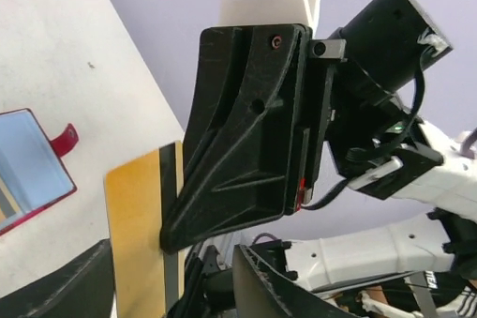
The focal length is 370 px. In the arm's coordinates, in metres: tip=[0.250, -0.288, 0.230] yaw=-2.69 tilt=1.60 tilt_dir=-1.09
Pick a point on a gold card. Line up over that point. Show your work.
Gold card: at (143, 187)
Going straight down, the gripper lands at: (143, 262)
Offset right in the picture ≈ -0.021 m
Offset up in the picture ≈ 0.018 m
Picture right, in the arm's axes = (cos(yaw), sin(yaw)) = (cos(-2.69), sin(-2.69)) = (-0.900, -0.436)
Picture up, in the arm's axes = (-sin(yaw), cos(yaw)) = (0.436, -0.900)
Move = offset right × picture right + offset up × picture up = -0.021 × (-0.900, -0.436) + 0.018 × (0.436, -0.900) = (0.027, -0.007) m
Target = tip + move = (0.250, -0.288) + (0.027, -0.007) = (0.277, -0.295) m
Length of the move = √(0.027² + (-0.007)²) = 0.028 m
Lined up before the move (within 0.02 m)? 0.028 ≥ 0.02, so no
